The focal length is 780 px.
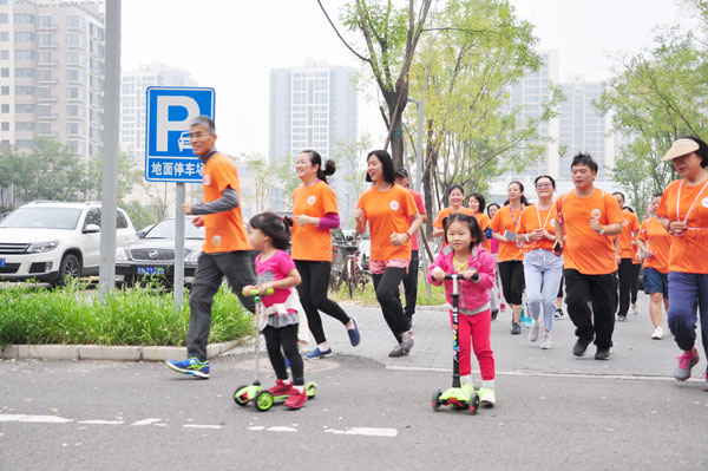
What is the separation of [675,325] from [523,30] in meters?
15.2

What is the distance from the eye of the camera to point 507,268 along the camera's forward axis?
10523 millimetres

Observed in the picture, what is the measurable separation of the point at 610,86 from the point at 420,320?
2176 centimetres

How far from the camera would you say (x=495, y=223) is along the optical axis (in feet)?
34.9

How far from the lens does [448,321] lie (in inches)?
465

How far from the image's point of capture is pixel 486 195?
4831cm

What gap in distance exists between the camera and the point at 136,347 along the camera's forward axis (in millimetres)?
7477

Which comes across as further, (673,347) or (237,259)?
(673,347)

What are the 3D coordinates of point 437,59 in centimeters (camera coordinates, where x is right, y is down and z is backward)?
(267, -563, -2489)

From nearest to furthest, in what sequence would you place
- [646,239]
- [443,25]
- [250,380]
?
[250,380] → [646,239] → [443,25]

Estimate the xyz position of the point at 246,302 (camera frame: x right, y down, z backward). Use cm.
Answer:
(-93, 58, -668)

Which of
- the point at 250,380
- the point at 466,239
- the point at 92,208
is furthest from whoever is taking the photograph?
the point at 92,208

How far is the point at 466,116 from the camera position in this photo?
2614 cm

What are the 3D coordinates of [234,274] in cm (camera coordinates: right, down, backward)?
(-101, 33, -654)

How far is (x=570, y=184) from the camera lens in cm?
7425

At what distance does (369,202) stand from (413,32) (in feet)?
25.3

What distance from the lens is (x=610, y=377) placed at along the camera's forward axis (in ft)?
22.9

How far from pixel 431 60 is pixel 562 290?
12.5 metres

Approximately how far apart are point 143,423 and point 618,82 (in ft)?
91.6

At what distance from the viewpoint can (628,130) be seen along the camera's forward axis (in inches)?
1347

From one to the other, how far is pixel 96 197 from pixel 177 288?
70050mm

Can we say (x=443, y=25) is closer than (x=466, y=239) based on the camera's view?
No

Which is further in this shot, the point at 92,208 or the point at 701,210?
the point at 92,208
